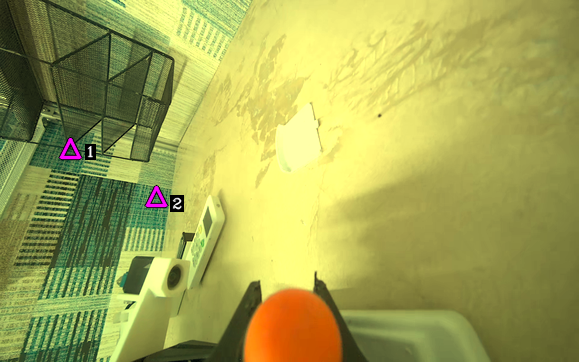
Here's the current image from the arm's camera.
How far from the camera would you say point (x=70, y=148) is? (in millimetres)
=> ~545 mm
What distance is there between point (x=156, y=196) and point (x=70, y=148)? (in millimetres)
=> ~260 mm
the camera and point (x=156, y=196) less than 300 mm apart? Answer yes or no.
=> no
